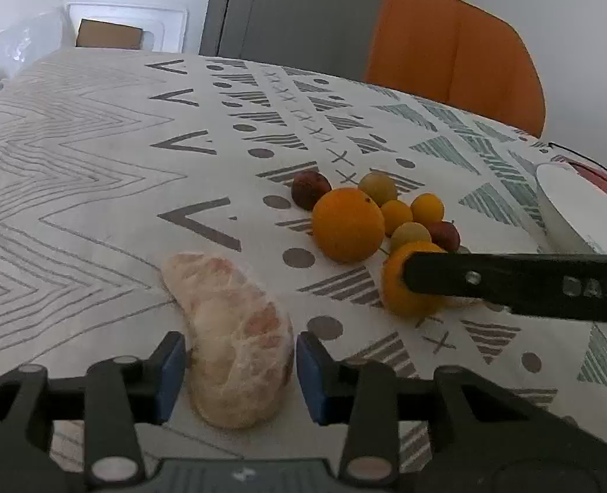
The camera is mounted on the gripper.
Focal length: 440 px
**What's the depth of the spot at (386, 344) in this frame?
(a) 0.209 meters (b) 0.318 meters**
a

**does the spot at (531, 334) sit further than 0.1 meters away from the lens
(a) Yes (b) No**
a

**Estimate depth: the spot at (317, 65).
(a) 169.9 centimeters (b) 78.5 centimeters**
a

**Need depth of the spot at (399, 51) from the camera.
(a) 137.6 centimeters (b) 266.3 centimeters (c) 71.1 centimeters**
c

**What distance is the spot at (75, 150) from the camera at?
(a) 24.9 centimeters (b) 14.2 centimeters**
a

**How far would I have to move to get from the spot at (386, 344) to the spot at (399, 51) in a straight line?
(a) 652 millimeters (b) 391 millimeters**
a

